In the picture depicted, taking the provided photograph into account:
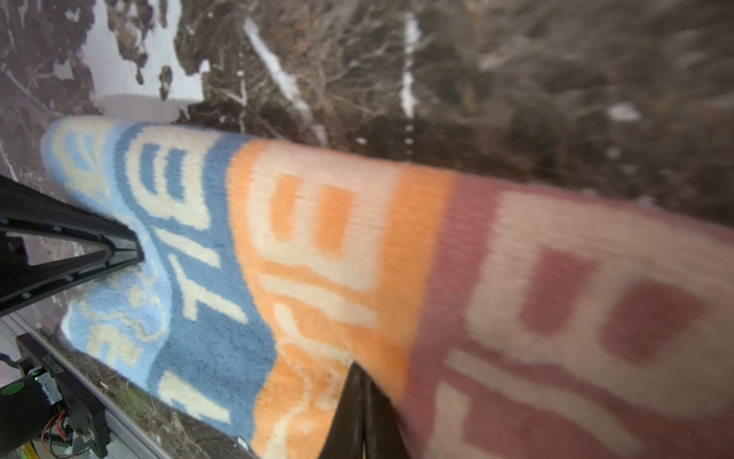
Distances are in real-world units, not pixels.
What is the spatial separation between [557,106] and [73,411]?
48.8cm

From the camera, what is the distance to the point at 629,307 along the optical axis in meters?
0.048

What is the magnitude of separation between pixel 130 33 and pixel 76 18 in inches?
1.90

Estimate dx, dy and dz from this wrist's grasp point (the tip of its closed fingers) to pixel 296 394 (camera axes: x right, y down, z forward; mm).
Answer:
(-26, 11, 8)

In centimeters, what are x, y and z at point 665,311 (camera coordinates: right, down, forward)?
(5.4, 1.4, 4.6)

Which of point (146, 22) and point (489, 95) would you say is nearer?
point (489, 95)

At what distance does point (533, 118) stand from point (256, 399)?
13.8 centimetres

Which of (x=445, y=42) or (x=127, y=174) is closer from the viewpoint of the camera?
(x=445, y=42)

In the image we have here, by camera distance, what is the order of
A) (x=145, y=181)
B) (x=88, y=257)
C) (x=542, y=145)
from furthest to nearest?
(x=88, y=257) > (x=145, y=181) > (x=542, y=145)

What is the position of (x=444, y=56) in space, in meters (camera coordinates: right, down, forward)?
(0.021, -0.043, 0.067)

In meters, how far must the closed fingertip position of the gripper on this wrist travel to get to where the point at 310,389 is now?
0.022

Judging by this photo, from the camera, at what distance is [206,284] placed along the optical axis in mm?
109

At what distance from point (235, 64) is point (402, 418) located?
127mm

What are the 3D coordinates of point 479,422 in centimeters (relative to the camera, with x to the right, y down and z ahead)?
(3.0, 4.7, 6.7)

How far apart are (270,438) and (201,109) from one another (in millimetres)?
134

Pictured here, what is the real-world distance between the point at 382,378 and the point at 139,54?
0.167 meters

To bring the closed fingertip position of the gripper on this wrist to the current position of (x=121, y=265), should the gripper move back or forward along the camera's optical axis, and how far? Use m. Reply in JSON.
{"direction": "forward", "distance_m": 0.041}

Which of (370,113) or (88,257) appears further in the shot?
(88,257)

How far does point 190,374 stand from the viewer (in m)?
0.126

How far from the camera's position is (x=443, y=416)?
7.0cm

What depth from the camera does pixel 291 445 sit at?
10.3 centimetres

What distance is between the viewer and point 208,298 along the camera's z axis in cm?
11.3

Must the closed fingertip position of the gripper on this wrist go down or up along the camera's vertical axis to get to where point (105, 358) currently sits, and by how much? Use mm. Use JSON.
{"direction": "down", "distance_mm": 20}

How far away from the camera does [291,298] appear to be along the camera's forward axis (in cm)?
8.5

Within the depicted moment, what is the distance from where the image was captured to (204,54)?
0.102m

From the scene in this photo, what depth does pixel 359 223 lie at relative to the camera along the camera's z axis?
64 millimetres

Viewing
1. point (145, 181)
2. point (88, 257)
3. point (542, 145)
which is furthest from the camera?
point (88, 257)
